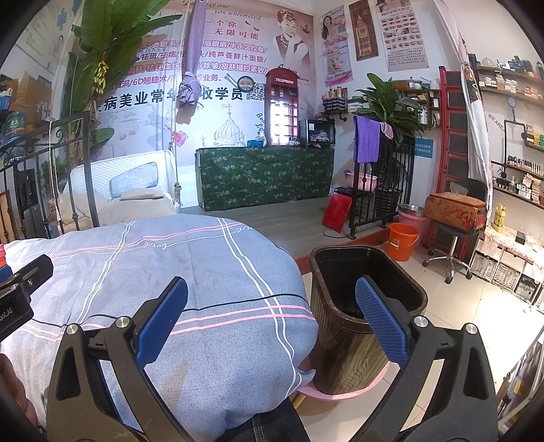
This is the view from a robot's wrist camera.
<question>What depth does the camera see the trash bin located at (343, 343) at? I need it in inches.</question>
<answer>The estimated depth of the trash bin located at (343, 343) from the camera is 11.4 in.</answer>
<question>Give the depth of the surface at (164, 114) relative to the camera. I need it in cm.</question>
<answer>From the viewpoint of this photo, the surface at (164, 114) is 209.4 cm away.</answer>
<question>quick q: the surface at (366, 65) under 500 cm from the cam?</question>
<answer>Yes.</answer>
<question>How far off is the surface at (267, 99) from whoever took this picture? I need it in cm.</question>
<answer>The z-distance from the camera to the surface at (267, 99) is 258.8 cm.</answer>
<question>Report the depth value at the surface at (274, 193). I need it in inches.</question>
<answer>The depth of the surface at (274, 193) is 102.7 in.</answer>
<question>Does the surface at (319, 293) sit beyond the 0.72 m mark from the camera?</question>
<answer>No.</answer>
